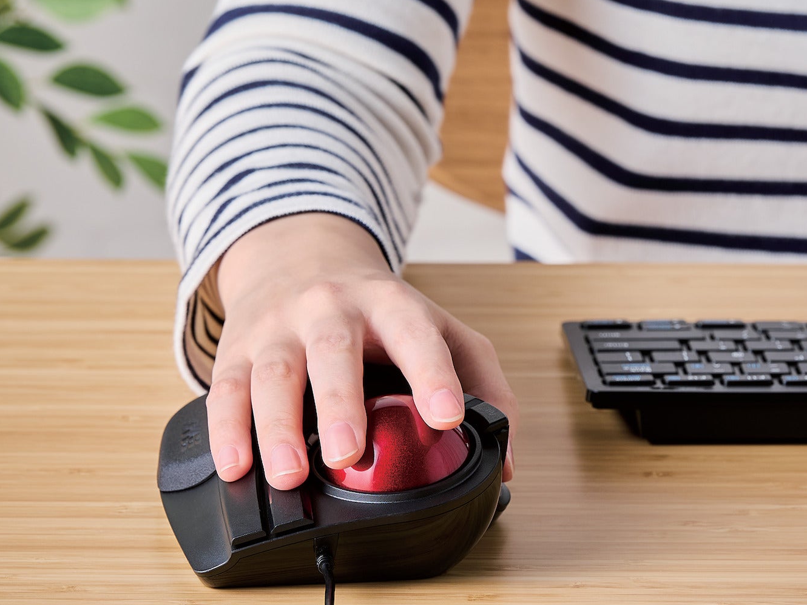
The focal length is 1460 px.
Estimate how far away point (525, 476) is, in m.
0.481
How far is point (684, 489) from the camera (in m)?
0.476
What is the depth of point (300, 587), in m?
0.426
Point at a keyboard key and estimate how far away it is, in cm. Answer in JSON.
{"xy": [635, 345], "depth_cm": 52.8}
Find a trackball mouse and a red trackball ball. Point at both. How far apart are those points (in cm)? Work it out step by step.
Trackball mouse: pixel (344, 505), depth ≈ 41.8 cm
Red trackball ball: pixel (402, 449), depth ≈ 42.5 cm
Offset in the image plane ≈ 2.3 cm
Depth offset = 42.5 - 41.8 = 0.7 cm
Straight-line distance = √(offset in the image plane² + depth offset²) = √(2.3² + 0.7²) = 2.4 cm
